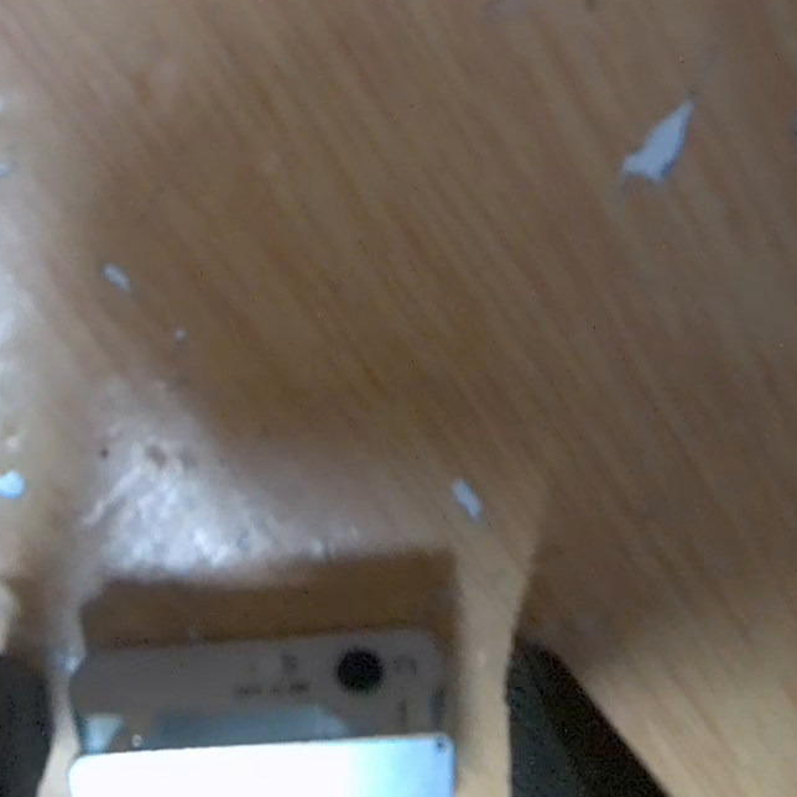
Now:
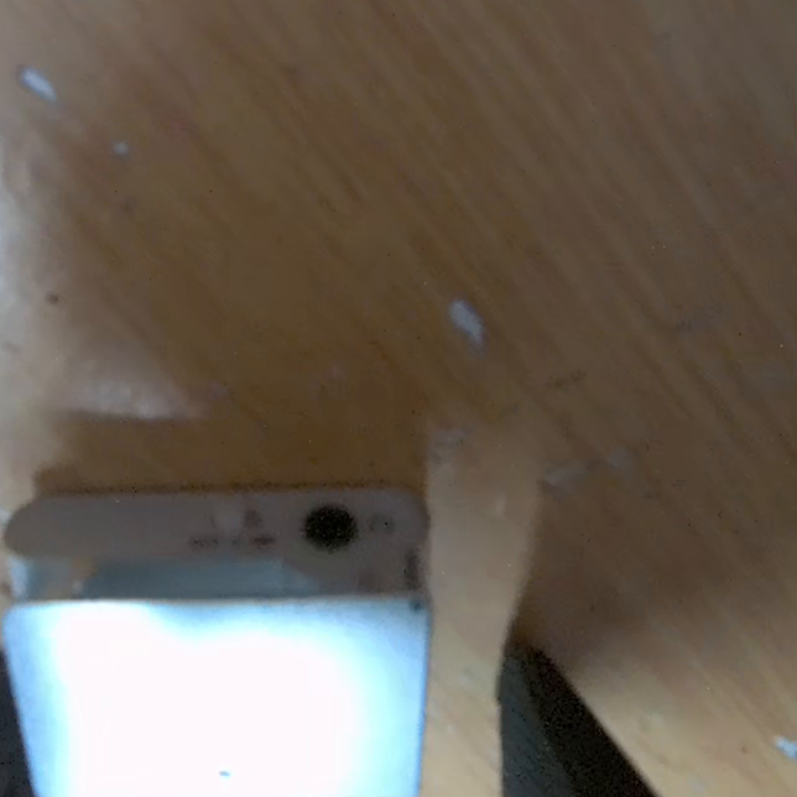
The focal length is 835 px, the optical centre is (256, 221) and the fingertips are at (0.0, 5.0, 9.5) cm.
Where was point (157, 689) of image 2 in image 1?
out of view
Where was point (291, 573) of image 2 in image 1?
[327, 718]
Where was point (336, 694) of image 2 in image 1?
out of view
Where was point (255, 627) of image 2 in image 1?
[293, 764]
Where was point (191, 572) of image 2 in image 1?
[236, 720]
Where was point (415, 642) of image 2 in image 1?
[441, 777]
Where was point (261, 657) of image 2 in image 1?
[297, 789]
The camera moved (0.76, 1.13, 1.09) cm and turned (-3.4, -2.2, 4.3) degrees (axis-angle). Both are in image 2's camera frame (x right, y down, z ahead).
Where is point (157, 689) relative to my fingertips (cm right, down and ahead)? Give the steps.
Same point in image 1: out of view, so can't triangulate
Depth by eye ≈ 7.8 cm
Right of the camera ≈ -0.9 cm
Down from the camera ≈ 4.1 cm
Offset = (right, down, depth) − fingertips = (-0.9, 4.1, 7.8) − (0.0, 5.0, 9.5) = (-0.9, -0.9, -1.7) cm
If I closed now, would that point be between the fingertips? maybe
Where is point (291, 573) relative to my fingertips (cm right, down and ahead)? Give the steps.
Same point in image 1: (327, 718)
Lens distortion: small, but non-square pixels can throw off triangulation
Depth by eye ≈ 7.6 cm
Right of the camera ≈ 0.3 cm
Down from the camera ≈ 3.0 cm
Offset = (right, down, depth) − fingertips = (0.3, 3.0, 7.6) − (0.0, 5.0, 9.5) = (0.3, -2.0, -1.9) cm
If I closed now, would that point be between the fingertips? no
